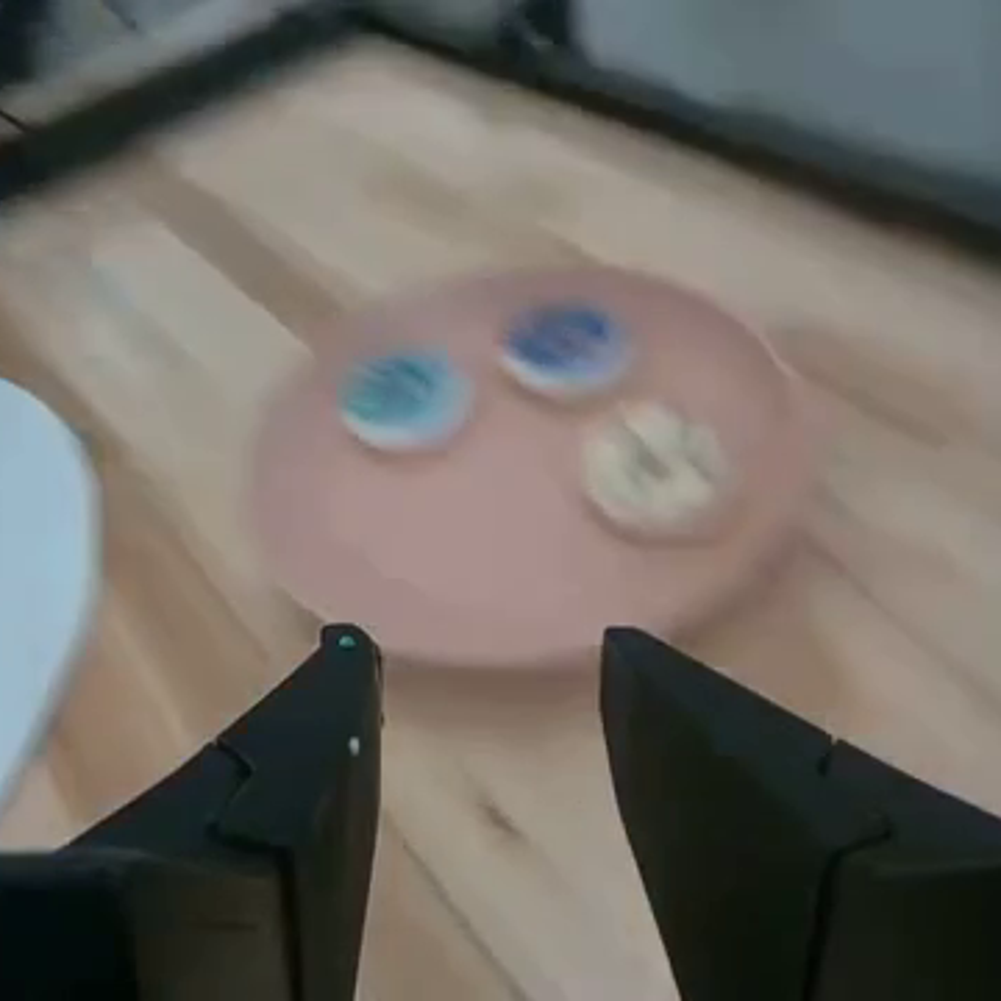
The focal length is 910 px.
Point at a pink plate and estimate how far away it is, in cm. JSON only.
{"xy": [443, 546], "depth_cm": 31.1}
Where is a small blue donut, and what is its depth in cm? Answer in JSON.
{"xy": [565, 348], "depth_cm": 34.7}
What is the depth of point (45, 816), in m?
0.276
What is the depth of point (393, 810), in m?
0.256
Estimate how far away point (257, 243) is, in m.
0.488
